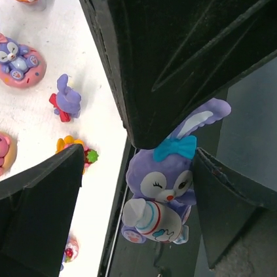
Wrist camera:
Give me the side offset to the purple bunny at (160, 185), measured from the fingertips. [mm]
13 mm right, more or less.

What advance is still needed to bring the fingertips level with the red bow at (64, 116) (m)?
Close to 0.144 m.

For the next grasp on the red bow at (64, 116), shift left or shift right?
My answer: left.

